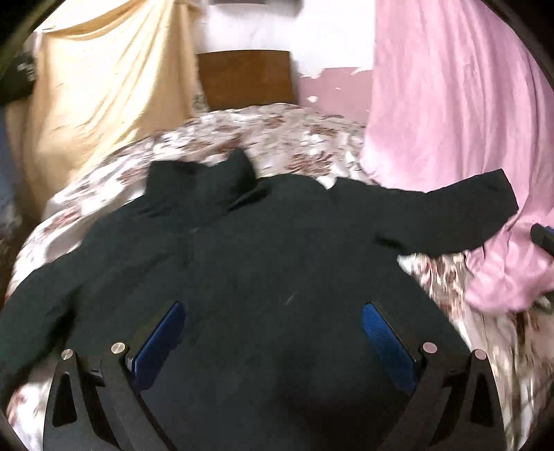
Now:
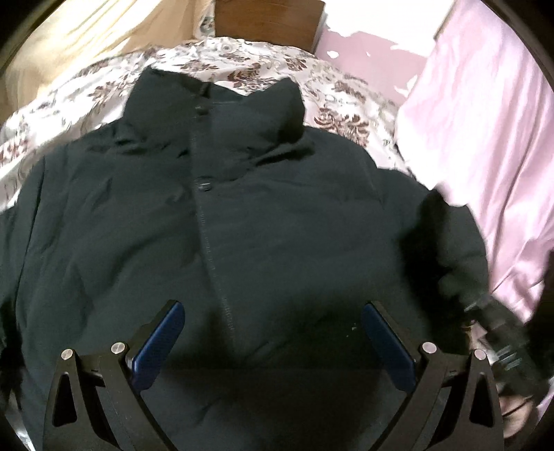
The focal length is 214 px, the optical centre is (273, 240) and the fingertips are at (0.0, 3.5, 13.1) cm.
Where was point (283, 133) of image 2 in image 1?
[242, 187]
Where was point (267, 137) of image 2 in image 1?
[232, 192]
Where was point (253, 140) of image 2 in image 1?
[223, 195]
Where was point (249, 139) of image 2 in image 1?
[220, 196]
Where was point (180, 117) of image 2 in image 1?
[177, 190]
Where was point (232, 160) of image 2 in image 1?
[211, 211]
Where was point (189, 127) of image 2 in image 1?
[183, 195]
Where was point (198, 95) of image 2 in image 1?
[187, 173]
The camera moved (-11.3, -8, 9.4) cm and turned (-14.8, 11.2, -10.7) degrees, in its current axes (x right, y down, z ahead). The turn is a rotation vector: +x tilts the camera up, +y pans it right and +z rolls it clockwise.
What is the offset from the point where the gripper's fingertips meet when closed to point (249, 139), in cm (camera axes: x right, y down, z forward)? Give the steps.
Match in image 1: (220, 196)
Lens distortion: small
With the camera's turn undone = (220, 196) rotated by (14.8, -11.2, 10.7) degrees = (181, 112)
Disparity in x = 181 - 249 = -68 px
Pixels from centre = 181 - 273 = -92 px
Depth = (focal length * move right - pixels from centre * move ahead) / disparity = (214 * (-11.3) - (-92) * 9.4) / (-68) = (-2418.2 - (-864.8)) / (-68) = -1553.4 / (-68) = 22.8 cm
Right of the camera ≈ -2.8 cm
Down from the camera ≈ -11.7 cm
From the fingertips = (right, down, depth) - fingertips = (-2.8, -11.7, 22.8) - (0.0, 3.5, 13.1) = (-2.8, -15.2, 9.7) cm
Would the fingertips close on that exact spot? no
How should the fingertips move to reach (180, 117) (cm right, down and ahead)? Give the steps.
Match in image 1: (177, 190)
Lens distortion: significant, but it mostly cancels in the depth
With the camera's turn undone = (177, 190) rotated by (14.8, -11.2, 10.7) degrees = (125, 89)
Disparity in x = 125 - 180 = -55 px
Pixels from centre = 125 - 273 = -148 px
Depth = (focal length * move right - pixels from centre * move ahead) / disparity = (214 * (-11.3) - (-148) * 9.4) / (-55) = (-2418.2 - (-1391.2)) / (-55) = -1027 / (-55) = 18.7 cm
Right of the camera ≈ -10.1 cm
Down from the camera ≈ -13.3 cm
From the fingertips = (right, down, depth) - fingertips = (-10.1, -13.3, 18.7) - (0.0, 3.5, 13.1) = (-10.1, -16.8, 5.6) cm
Would the fingertips close on that exact spot? no
